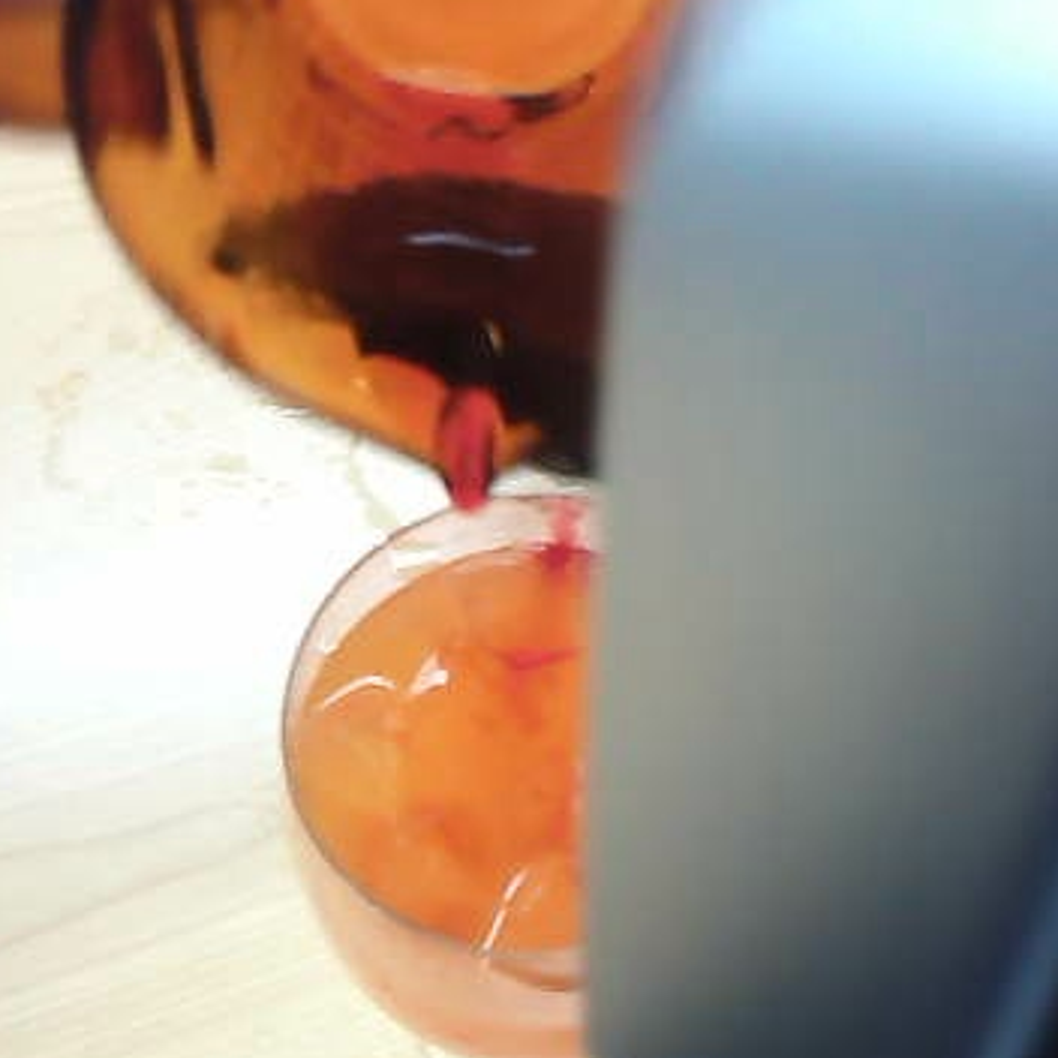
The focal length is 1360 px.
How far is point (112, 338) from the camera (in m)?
0.431
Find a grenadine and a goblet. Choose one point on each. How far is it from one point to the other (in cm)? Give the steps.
Grenadine: pixel (473, 446), depth ≈ 12.7 cm
Goblet: pixel (440, 785), depth ≈ 18.6 cm
Offset in the image plane ≈ 3.7 cm
Depth offset = 18.6 - 12.7 = 5.9 cm
Straight-line distance = √(offset in the image plane² + depth offset²) = √(3.7² + 5.9²) = 7.0 cm
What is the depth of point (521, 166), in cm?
11.7
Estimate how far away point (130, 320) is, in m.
0.434
